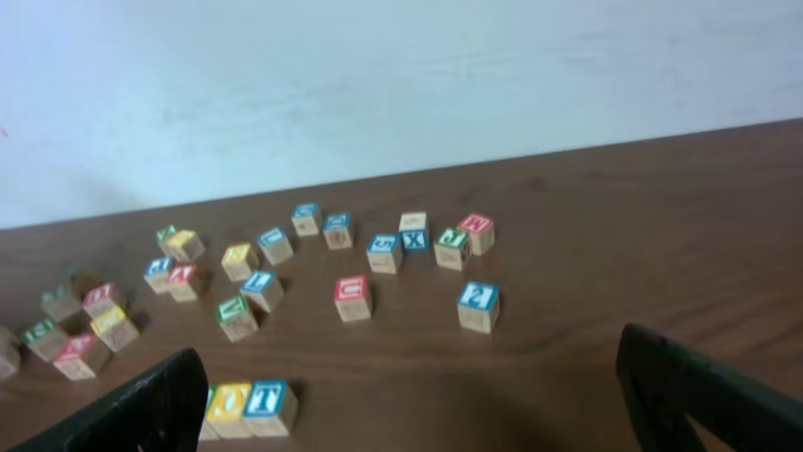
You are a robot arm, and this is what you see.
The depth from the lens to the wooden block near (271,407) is 31.1 centimetres.
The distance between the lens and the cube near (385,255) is 43.8 centimetres.
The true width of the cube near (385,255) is 3.7 centimetres.
